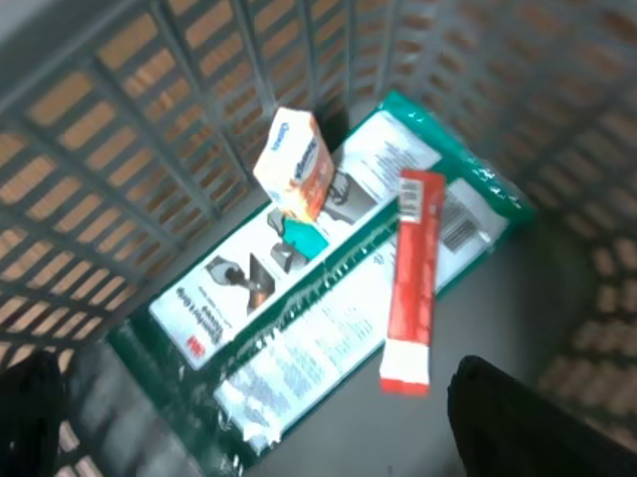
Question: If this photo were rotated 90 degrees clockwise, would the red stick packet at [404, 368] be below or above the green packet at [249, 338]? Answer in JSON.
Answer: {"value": "below"}

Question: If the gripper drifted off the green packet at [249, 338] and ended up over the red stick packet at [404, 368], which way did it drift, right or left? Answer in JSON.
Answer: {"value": "right"}

